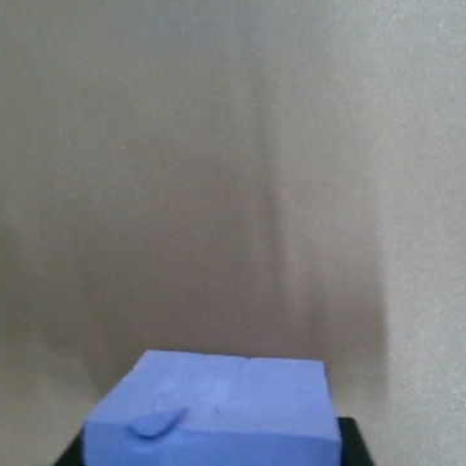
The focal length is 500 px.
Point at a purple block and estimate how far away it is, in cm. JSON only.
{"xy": [213, 452], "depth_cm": 10.9}
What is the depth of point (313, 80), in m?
0.158
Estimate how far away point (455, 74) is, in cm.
15.2
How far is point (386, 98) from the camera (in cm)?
15.5
